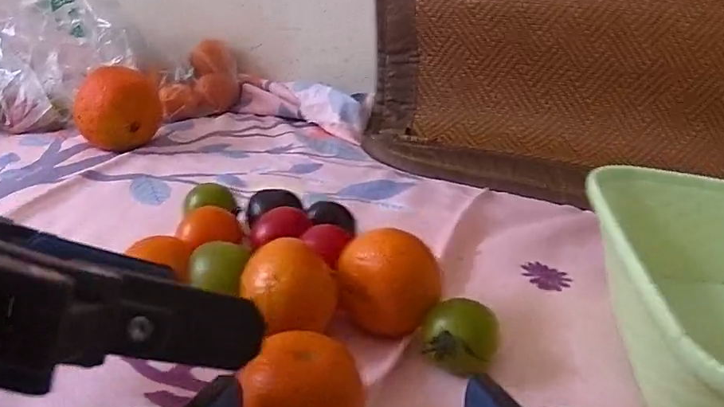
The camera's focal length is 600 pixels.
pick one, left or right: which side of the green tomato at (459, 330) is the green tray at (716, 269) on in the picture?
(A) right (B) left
(A) right
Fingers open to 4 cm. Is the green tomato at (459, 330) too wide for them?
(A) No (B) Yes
(A) No
